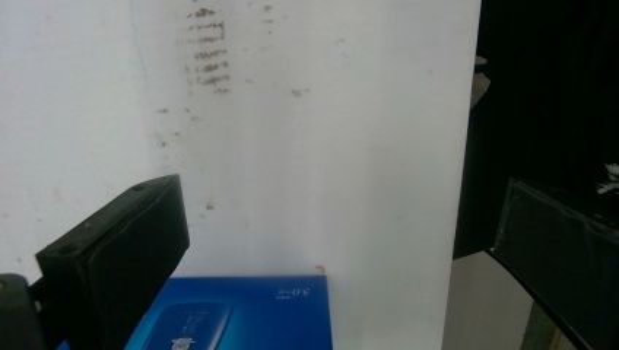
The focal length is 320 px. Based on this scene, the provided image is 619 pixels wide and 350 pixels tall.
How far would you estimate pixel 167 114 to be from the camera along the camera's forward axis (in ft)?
0.968

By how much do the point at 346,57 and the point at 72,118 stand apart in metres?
0.262

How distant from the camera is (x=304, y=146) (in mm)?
306

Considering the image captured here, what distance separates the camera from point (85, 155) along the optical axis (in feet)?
1.004

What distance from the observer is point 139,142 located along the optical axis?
30.3cm

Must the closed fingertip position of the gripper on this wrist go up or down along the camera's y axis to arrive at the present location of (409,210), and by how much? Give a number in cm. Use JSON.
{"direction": "down", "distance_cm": 2.9}

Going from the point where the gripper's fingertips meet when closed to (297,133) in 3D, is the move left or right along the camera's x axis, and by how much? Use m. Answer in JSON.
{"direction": "left", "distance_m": 0.022}

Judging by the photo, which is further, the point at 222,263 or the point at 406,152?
the point at 222,263

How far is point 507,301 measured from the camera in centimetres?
113.0

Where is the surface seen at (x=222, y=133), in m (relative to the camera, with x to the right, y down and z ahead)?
(-0.083, -0.040, 0.301)

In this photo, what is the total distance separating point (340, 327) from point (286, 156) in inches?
8.53

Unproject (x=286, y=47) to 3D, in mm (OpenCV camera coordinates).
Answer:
(-20, -113, 279)

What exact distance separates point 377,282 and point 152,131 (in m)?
0.282

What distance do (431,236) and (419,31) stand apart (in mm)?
205

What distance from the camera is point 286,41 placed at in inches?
10.92

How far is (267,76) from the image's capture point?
0.286 m

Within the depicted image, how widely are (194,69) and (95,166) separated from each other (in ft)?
0.463

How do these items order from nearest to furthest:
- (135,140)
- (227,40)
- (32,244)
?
(227,40) → (135,140) → (32,244)

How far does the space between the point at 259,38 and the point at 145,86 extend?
0.371ft

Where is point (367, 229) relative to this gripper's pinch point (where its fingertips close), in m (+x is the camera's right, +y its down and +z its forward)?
(0.051, 0.050, 0.221)

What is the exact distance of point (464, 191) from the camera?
0.460 metres

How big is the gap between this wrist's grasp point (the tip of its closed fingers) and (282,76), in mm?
201

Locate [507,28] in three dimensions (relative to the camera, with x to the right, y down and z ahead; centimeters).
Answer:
(26.5, -19.8, 42.3)

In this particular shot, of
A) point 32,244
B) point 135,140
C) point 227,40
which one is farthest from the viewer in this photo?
point 32,244

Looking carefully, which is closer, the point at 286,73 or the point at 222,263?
the point at 286,73

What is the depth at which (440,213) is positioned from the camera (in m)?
0.330

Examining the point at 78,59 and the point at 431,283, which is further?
the point at 431,283
